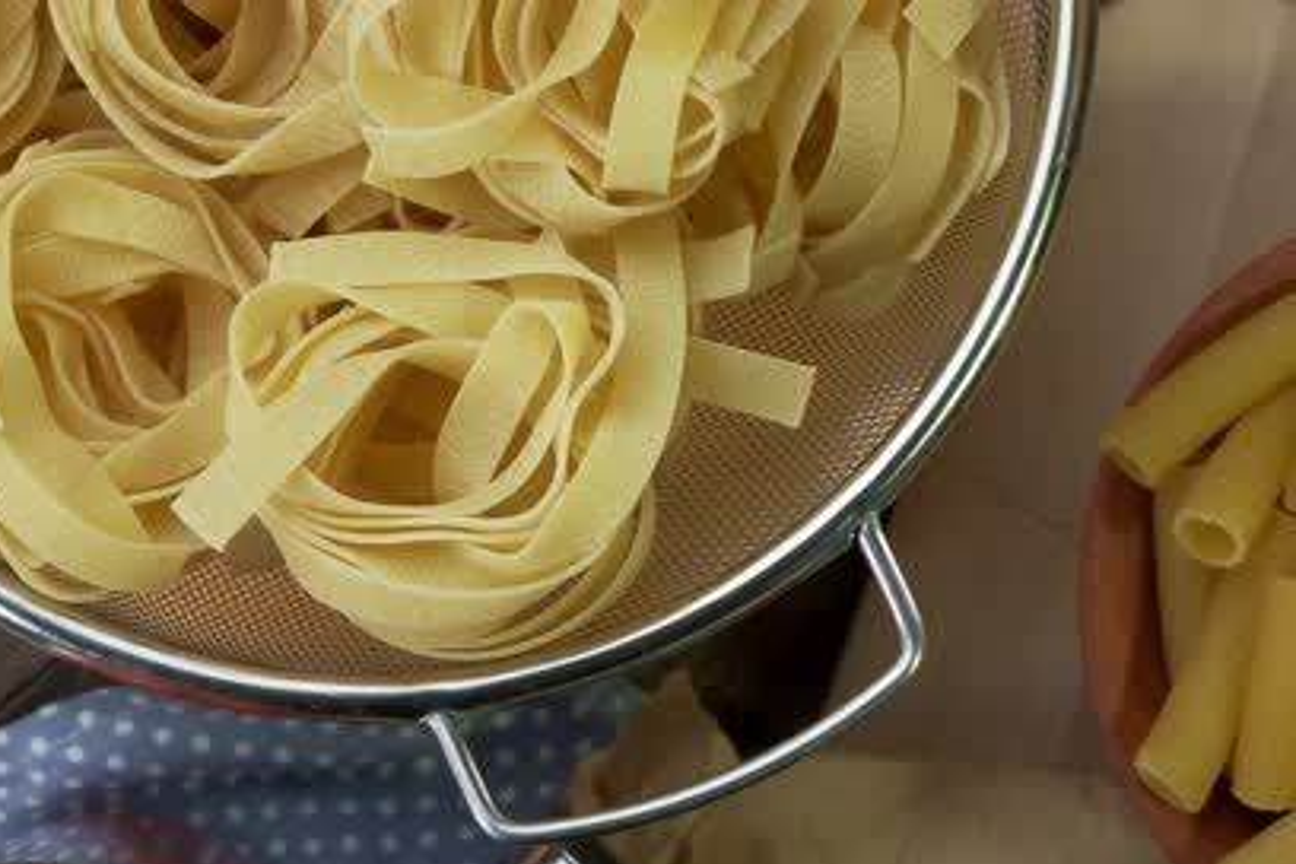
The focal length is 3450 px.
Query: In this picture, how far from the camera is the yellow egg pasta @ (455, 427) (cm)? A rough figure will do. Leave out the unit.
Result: 46
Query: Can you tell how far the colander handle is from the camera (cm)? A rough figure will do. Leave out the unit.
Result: 47
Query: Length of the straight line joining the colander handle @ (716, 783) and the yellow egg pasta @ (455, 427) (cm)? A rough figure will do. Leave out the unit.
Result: 6
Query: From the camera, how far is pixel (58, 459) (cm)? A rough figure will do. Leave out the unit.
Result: 46
